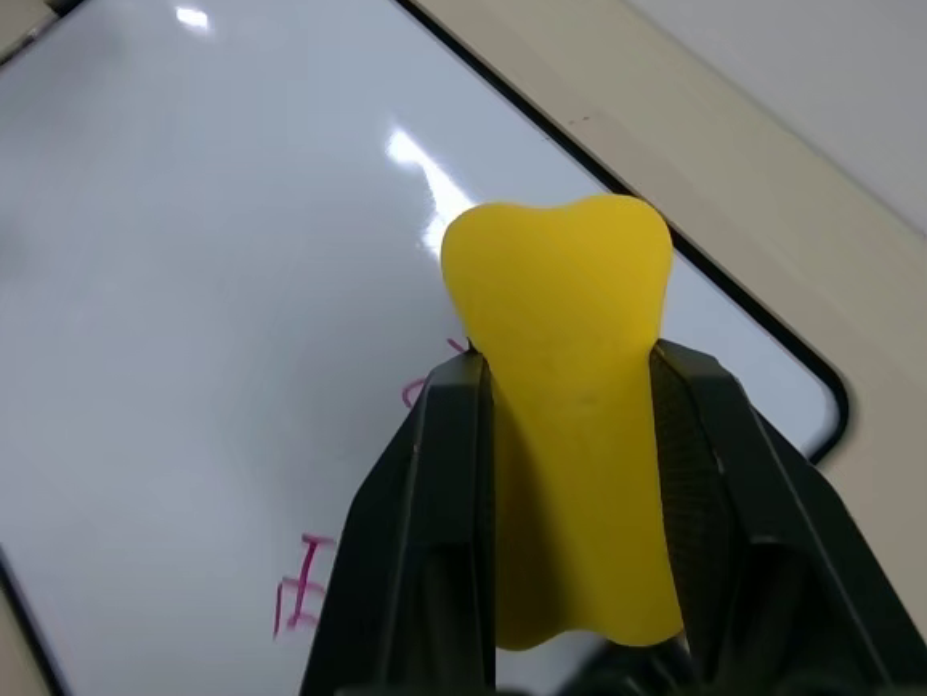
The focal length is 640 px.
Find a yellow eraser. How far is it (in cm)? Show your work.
Position in the image: (557, 287)
Opposite edges: (555, 207), (566, 628)
Size in the image = √((566 − 555)² + (628 − 207)²) = 421 px
Actual size ≈ 6.3 cm
Depth = focal length × actual size / size in the image = 640 × 6.3 / 421 = 9.6 cm
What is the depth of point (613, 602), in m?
0.092
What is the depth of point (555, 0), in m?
0.219
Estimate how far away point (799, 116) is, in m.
0.203
